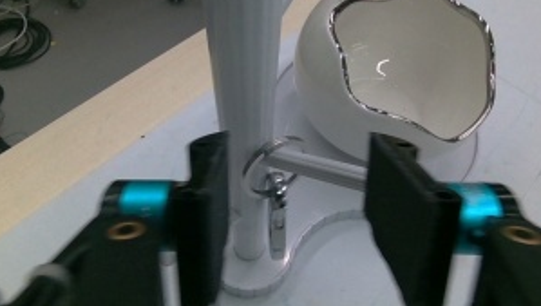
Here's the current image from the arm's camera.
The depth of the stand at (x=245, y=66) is 0.108 meters.
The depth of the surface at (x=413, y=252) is 0.080 meters.
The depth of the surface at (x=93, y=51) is 1.293 meters.
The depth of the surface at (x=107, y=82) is 1.221 meters.
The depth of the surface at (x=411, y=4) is 0.282 meters.
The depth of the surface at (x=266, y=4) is 0.093 meters.
